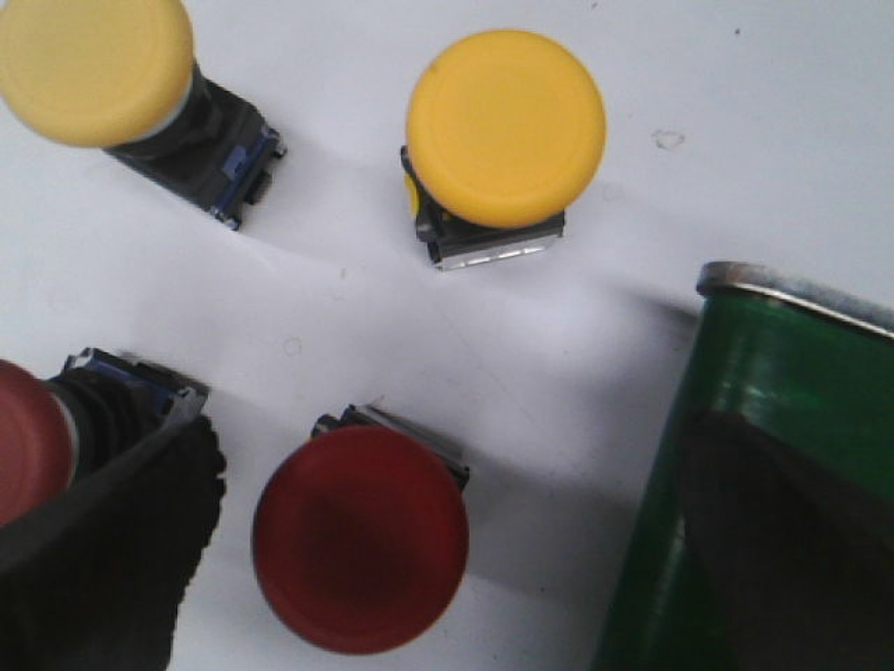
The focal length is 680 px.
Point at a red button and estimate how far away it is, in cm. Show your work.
Pixel: (361, 524)
Opposite edges: (253, 540), (467, 540)
Span in pixels = 467 - 253 = 214 px
Physical span ≈ 3.8 cm
Distance = focal length * physical span / span in pixels = 680 * 3.8 / 214 = 12.1 cm
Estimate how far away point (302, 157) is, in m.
0.20
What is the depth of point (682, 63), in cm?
21.0
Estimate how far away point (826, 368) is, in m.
0.13
